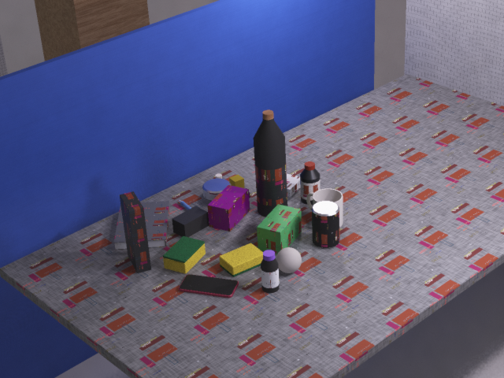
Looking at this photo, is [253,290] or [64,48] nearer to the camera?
[253,290]

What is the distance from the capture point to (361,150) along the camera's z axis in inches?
121.11

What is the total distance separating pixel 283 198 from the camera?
2738mm

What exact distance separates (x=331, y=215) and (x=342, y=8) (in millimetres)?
1172

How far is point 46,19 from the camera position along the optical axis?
4.200 metres

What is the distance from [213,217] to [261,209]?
0.147 metres

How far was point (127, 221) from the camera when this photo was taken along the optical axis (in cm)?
249.9

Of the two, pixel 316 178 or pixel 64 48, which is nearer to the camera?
pixel 316 178

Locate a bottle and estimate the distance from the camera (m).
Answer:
[270,165], 2.671 m

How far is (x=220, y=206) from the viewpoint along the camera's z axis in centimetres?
268.2

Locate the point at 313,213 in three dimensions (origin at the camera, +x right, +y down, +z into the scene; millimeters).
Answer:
(162, 66, 2571)

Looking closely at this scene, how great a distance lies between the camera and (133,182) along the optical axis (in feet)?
10.061

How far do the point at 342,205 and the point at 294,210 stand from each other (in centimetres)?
13.7

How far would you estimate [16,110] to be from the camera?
2677 millimetres

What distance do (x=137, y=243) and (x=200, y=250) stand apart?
0.580 ft

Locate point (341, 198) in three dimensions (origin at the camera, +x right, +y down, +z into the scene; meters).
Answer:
(0.246, 0.025, 2.661)

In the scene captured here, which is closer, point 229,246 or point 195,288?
point 195,288

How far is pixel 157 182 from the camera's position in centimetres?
314.0

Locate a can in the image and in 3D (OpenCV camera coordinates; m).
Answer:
(214, 187), at (-0.110, -0.003, 2.850)
